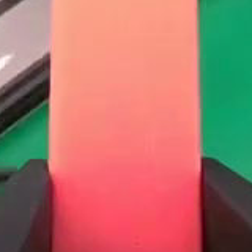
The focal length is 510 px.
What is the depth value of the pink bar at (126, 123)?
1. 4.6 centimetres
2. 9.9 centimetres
2
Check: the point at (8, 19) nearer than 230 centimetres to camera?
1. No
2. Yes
2
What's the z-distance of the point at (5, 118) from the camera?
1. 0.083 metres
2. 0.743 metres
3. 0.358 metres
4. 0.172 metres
3
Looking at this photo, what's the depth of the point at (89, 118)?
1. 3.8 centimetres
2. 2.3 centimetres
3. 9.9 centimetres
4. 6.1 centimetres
3
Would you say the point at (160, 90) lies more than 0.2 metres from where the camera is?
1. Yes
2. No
2
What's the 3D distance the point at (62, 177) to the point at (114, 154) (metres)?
0.011 metres
